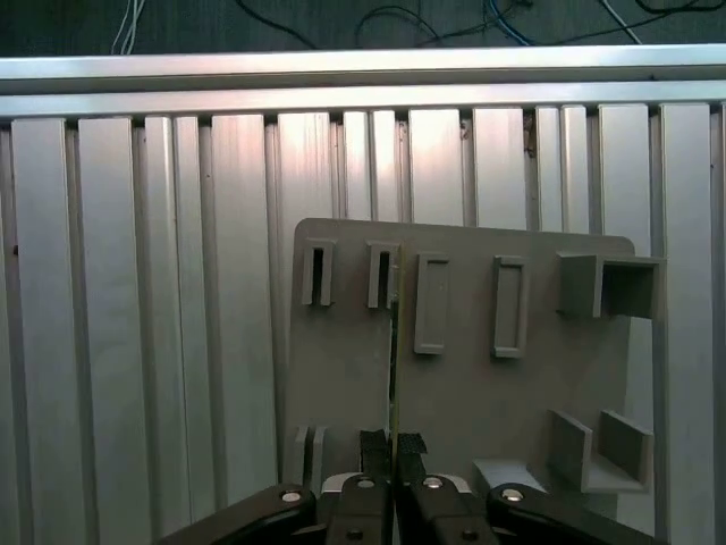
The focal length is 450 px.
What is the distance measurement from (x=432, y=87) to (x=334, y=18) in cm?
98.4

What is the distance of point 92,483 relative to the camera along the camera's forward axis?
27.4 cm

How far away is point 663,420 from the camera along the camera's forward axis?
0.925 ft

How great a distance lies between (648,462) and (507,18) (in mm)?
1173

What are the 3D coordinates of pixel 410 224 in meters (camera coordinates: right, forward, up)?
(0.029, 0.267, 0.033)

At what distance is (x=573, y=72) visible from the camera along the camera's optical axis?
0.28 m

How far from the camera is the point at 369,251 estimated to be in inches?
10.39

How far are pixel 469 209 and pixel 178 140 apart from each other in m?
0.18

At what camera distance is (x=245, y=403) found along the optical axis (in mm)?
274

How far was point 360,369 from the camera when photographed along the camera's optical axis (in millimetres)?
268

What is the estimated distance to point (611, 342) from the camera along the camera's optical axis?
10.76 inches

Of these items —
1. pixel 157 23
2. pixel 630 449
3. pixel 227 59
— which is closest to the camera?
pixel 630 449

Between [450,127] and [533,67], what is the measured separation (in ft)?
0.21

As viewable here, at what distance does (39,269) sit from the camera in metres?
0.27

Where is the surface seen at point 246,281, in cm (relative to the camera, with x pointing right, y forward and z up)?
(-6.9, 27.3, -0.1)

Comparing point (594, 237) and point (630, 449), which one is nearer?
point (630, 449)

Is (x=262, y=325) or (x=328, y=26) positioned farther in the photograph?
(x=328, y=26)
